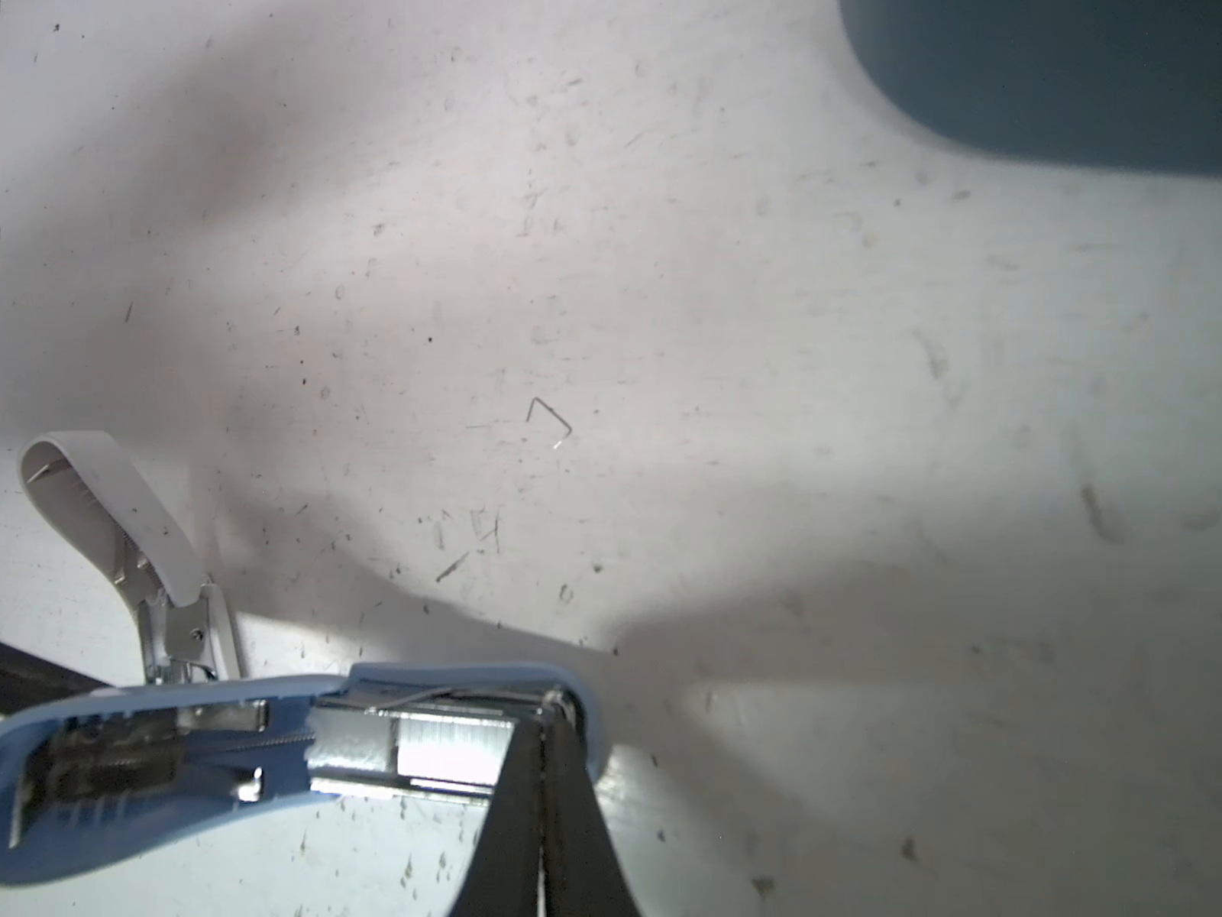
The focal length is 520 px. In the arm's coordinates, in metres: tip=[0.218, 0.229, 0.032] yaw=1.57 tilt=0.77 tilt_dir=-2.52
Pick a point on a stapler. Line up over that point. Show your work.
Stapler: at (72, 763)
Spot straight below the gripper: (576, 715)
Error right in the image ≈ -0.073 m
Error up in the image ≈ -0.002 m
Image right, in the arm's axes = (cos(yaw), sin(yaw)) = (cos(1.57), sin(1.57)) = (0.001, 1.000)
Image up, in the arm's axes = (-sin(yaw), cos(yaw)) = (-1.000, 0.001)
Move = error right × image right + error up × image up = -0.073 × (0.001, 1.000) + (-0.002) × (-1.000, 0.001) = (0.002, -0.073) m
Goal = tip + move = (0.218, 0.229) + (0.002, -0.073) = (0.220, 0.156) m
Distance to move = √(0.002² + (-0.073)²) = 0.073 m
Lined up to begin with (within 0.02 m)? 0.073 ≥ 0.02, so no
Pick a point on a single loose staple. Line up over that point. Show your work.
Single loose staple: at (552, 416)
Spot straight below the gripper: (576, 715)
Error right in the image ≈ -0.004 m
Error up in the image ≈ 0.061 m
Image right, in the arm's axes = (cos(yaw), sin(yaw)) = (cos(1.57), sin(1.57)) = (0.001, 1.000)
Image up, in the arm's axes = (-sin(yaw), cos(yaw)) = (-1.000, 0.001)
Move = error right × image right + error up × image up = -0.004 × (0.001, 1.000) + 0.061 × (-1.000, 0.001) = (-0.061, -0.004) m
Goal = tip + move = (0.218, 0.229) + (-0.061, -0.004) = (0.157, 0.225) m
Distance to move = √((-0.061)² + (-0.004)²) = 0.061 m
Lined up to begin with (within 0.02 m)? 0.061 ≥ 0.02, so no
